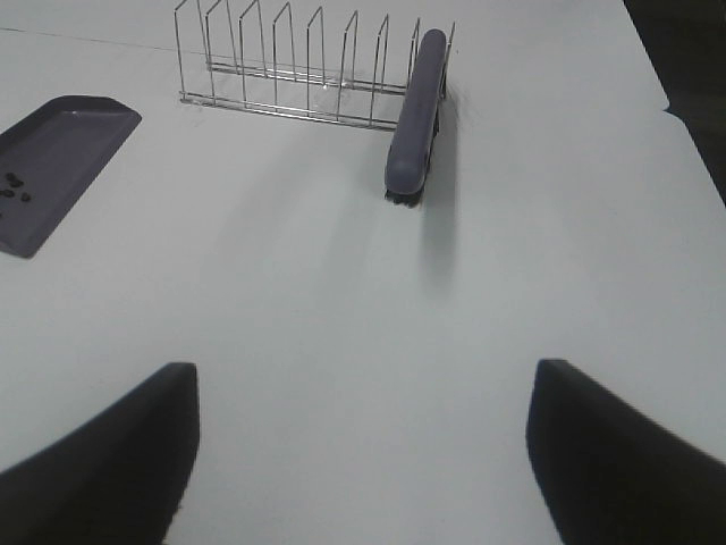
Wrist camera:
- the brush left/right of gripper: Right.
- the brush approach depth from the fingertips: 37.5 cm.
